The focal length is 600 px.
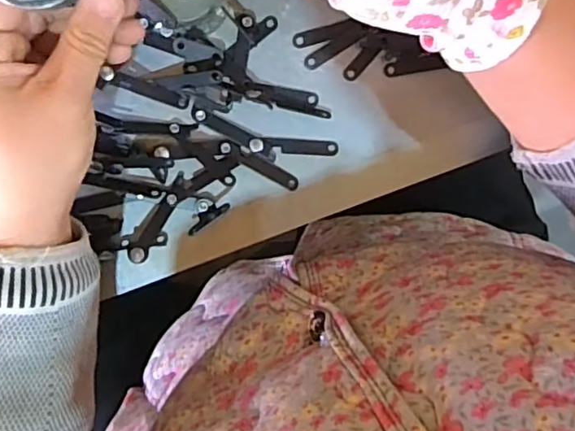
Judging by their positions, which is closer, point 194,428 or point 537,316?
point 537,316

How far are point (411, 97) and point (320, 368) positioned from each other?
16.7cm

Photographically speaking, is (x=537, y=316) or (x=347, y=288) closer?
(x=537, y=316)

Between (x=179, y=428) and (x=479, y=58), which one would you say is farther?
(x=179, y=428)

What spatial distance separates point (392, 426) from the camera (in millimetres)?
253

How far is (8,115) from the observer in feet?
0.765

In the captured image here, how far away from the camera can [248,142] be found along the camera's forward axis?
34.8 cm

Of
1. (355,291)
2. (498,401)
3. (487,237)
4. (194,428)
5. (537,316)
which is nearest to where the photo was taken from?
(498,401)

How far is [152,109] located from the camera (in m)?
0.342

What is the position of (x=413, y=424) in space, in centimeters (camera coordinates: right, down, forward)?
(5.0, 8.3, 25.1)

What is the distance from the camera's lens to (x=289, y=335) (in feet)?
1.074

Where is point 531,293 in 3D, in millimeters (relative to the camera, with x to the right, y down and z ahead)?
(112, 35, 286)

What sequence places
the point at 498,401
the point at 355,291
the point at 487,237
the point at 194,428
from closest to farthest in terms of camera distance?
the point at 498,401, the point at 194,428, the point at 355,291, the point at 487,237

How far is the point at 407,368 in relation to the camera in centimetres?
27.4

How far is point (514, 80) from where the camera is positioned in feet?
0.882

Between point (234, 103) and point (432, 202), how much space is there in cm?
22.9

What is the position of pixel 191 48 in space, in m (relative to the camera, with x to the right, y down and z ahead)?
(-0.055, -0.096, 0.335)

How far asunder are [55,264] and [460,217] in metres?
0.339

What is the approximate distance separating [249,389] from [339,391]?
0.058 m

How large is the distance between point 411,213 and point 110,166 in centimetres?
26.0

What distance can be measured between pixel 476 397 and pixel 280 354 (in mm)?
112

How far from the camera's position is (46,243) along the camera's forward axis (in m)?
0.262

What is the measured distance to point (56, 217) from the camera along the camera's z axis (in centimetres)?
26.3
